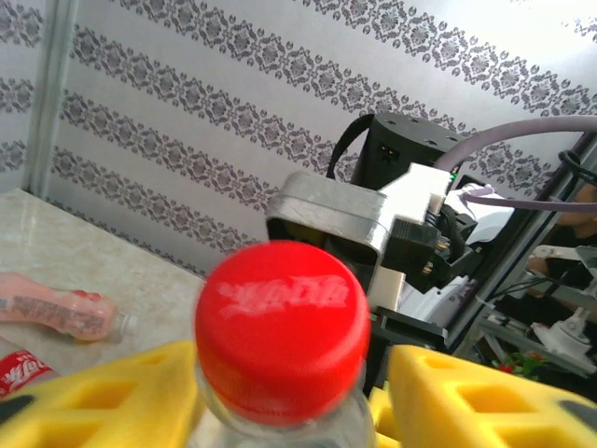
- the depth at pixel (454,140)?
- Around 21.8 cm.
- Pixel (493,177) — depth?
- Around 70.6 cm.
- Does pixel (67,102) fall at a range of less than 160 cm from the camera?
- Yes.
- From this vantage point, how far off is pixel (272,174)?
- Around 77.3 cm.
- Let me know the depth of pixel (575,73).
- Around 62.9 cm.
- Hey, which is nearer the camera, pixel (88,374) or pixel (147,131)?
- Pixel (88,374).
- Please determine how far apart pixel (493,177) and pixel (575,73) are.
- Around 21.2 cm.
